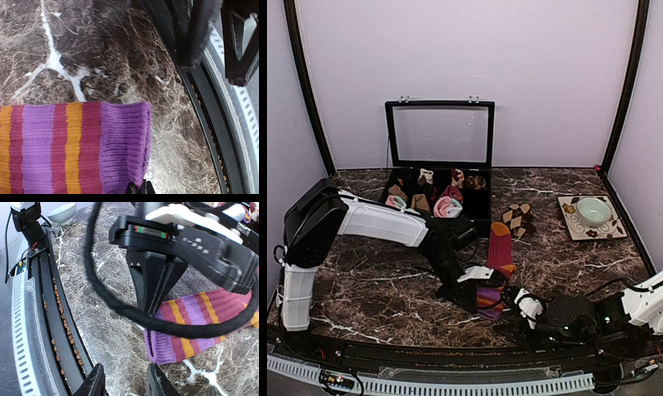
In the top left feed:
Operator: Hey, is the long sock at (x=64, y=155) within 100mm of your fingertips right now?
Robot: Yes.
